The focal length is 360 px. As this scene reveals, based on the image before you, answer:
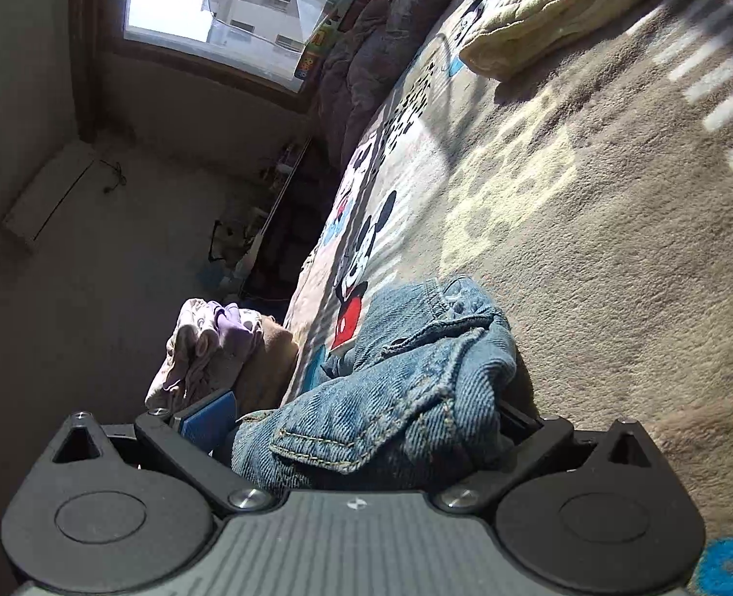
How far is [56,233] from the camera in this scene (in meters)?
1.59

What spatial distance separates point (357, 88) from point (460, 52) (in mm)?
1121

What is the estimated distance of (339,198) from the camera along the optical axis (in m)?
1.09

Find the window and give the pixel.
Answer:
(223, 19)

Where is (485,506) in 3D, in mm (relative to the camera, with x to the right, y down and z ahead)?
(22, 37, 55)

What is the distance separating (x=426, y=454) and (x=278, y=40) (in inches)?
77.52

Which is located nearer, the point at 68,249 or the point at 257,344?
the point at 257,344

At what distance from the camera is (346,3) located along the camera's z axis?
46.12 inches

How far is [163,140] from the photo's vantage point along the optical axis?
203.1 cm

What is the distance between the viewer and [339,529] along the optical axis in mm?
48

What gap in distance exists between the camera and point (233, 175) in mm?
2250

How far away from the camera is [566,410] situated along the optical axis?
0.407 feet

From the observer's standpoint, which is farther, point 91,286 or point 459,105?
point 91,286

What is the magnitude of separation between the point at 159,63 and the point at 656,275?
7.732ft

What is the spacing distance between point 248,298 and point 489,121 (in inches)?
58.10

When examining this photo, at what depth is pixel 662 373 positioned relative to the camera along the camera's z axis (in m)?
0.09

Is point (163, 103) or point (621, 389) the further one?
point (163, 103)

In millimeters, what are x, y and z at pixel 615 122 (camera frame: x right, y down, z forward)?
(136, -96, 146)
